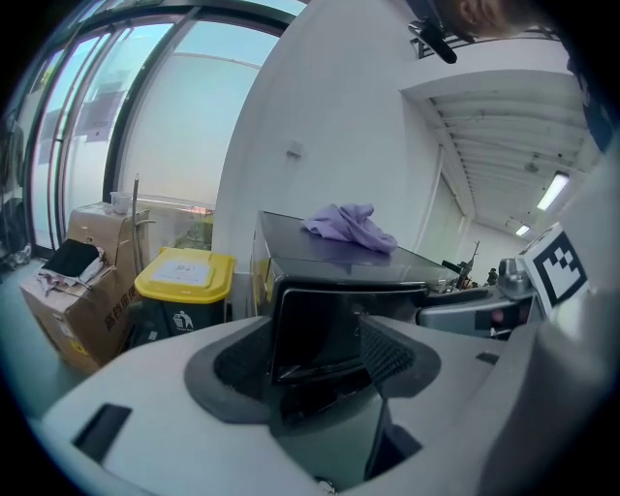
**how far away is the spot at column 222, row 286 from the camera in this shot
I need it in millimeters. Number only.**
492

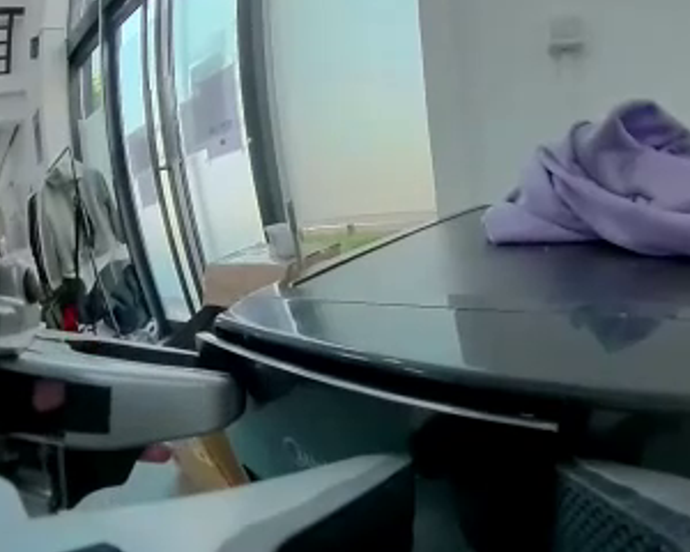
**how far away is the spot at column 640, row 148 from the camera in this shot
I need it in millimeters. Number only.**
171

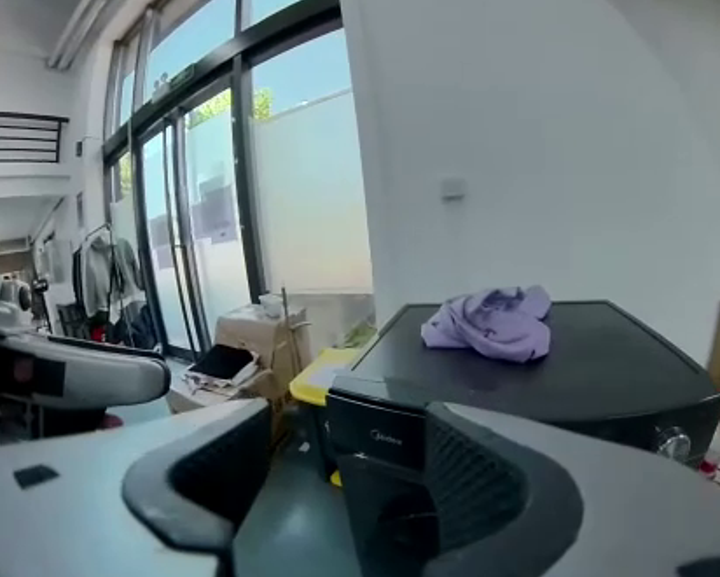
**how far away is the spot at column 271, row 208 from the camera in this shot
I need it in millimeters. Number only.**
1642

